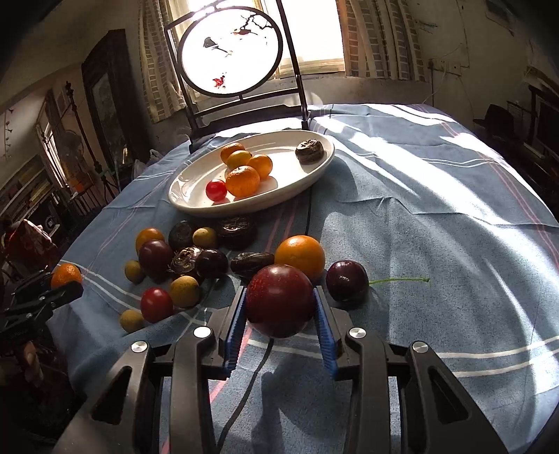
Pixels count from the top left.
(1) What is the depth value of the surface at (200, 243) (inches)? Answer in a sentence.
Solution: The z-distance from the camera to the surface at (200, 243) is 8.1 inches.
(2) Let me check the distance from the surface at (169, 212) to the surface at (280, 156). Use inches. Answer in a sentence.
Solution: Between the surface at (169, 212) and the surface at (280, 156), the distance is 8.1 inches.
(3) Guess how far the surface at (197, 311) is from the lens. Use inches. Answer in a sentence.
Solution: In this image, the depth of the surface at (197, 311) is roughly 6.5 inches.
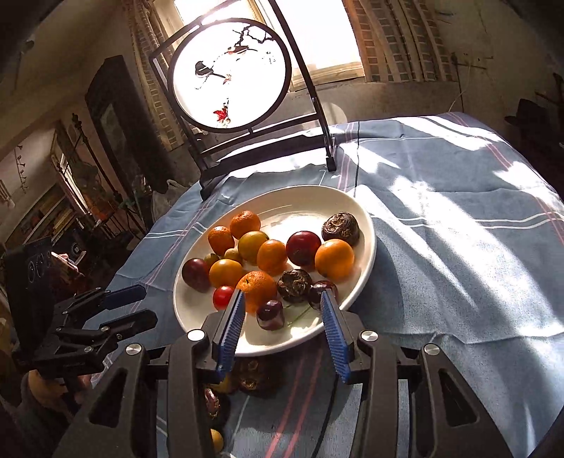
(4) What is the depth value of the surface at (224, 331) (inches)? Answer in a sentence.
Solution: The z-distance from the camera to the surface at (224, 331) is 3.3 inches.
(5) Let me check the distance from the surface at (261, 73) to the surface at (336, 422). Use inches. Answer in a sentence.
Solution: Between the surface at (261, 73) and the surface at (336, 422), the distance is 22.7 inches.
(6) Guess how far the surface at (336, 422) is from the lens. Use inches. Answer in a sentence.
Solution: In this image, the depth of the surface at (336, 422) is roughly 4.6 inches.
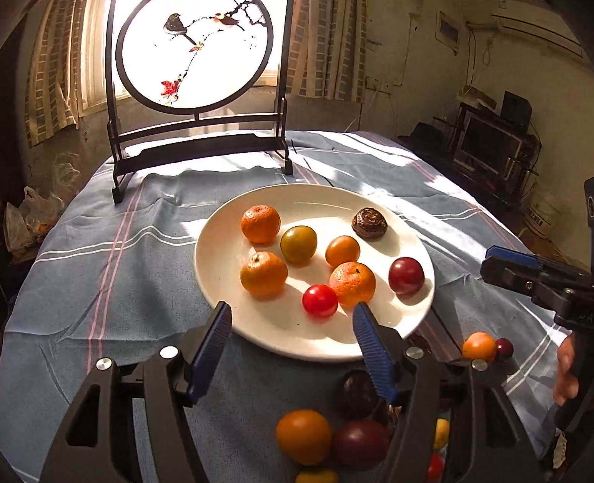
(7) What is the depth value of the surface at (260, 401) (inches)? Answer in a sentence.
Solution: The z-distance from the camera to the surface at (260, 401) is 5.7 inches.
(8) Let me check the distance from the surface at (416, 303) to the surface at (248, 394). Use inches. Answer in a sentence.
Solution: Between the surface at (416, 303) and the surface at (248, 394), the distance is 6.7 inches.
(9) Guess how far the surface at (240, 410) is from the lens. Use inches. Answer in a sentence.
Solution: In this image, the depth of the surface at (240, 410) is roughly 5.4 inches.
